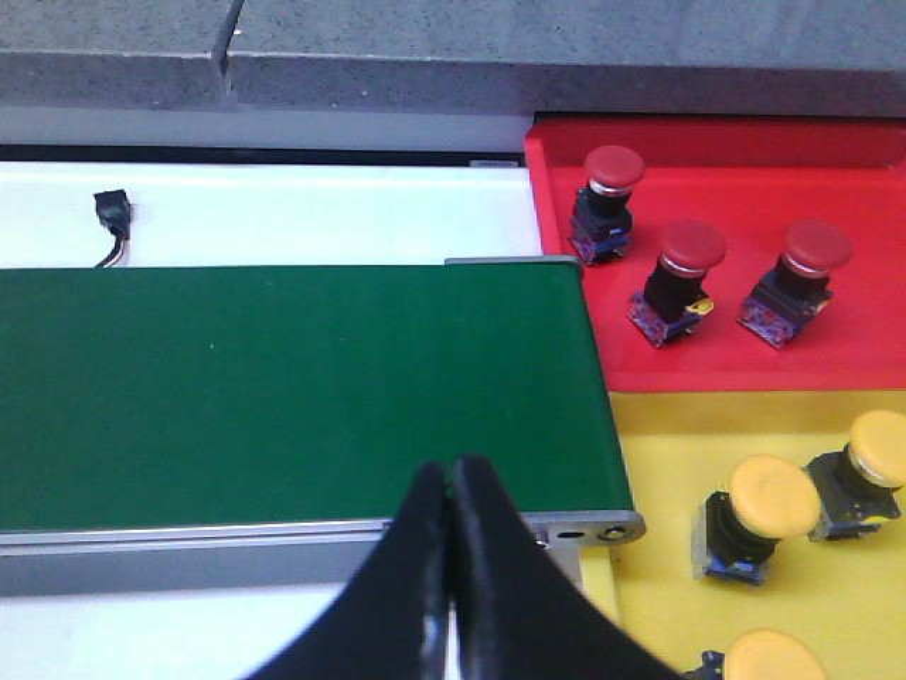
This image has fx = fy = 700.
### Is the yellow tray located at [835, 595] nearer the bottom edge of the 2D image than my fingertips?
Yes.

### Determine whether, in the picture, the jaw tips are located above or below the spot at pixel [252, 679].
The jaw tips appear above the spot at pixel [252, 679] in the picture.

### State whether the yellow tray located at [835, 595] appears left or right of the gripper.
Should be right.

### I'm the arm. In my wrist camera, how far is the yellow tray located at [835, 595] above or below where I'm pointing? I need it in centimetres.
It's 17.6 centimeters down.

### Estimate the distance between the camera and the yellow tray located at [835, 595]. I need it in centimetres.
I'd say 34.7 centimeters.

